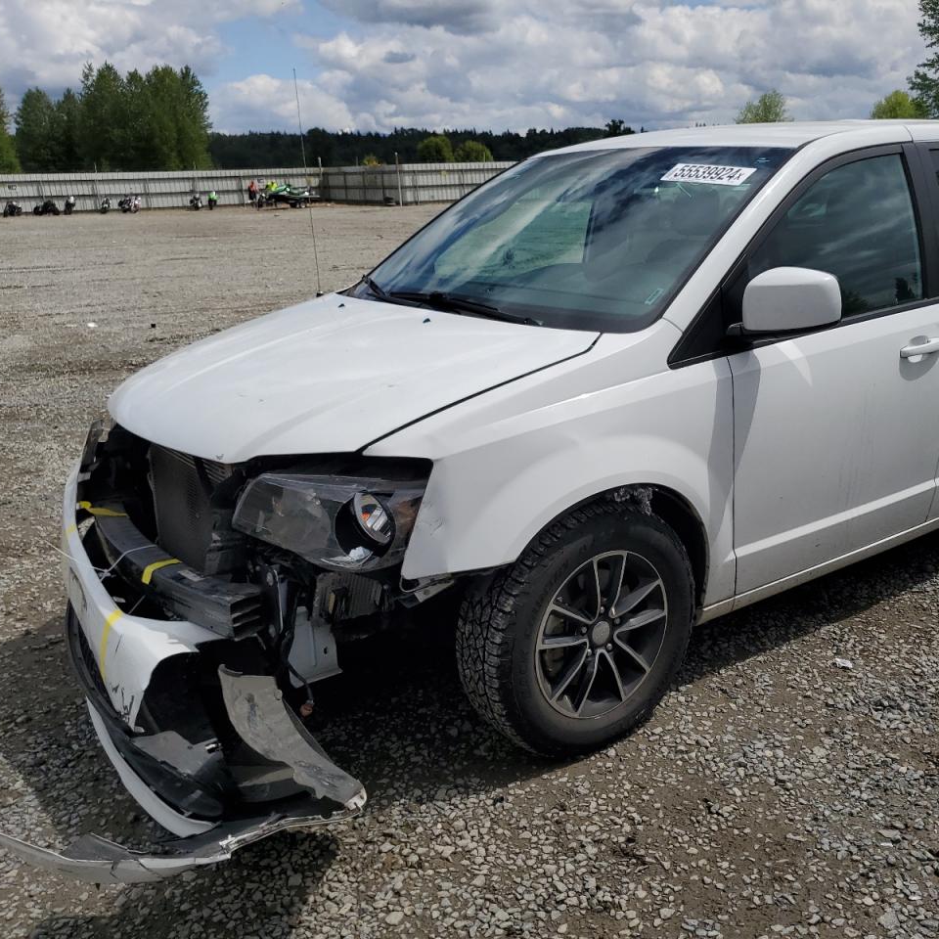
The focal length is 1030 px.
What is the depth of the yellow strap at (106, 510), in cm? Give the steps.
Edge pixels: (78, 507), (126, 512)
Physical size ~ 15.0 cm
Size in pixels = sqrt((126 - 78)**2 + (512 - 507)**2) = 48 px
Depth = focal length * physical size / size in pixels = 1030 * 15.0 / 48 = 321.9 cm
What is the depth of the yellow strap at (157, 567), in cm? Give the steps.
Edge pixels: (142, 583), (177, 558)
Physical size ~ 11.8 cm
Size in pixels = sqrt((177 - 142)**2 + (583 - 558)**2) = 43 px
Depth = focal length * physical size / size in pixels = 1030 * 11.8 / 43 = 282.7 cm
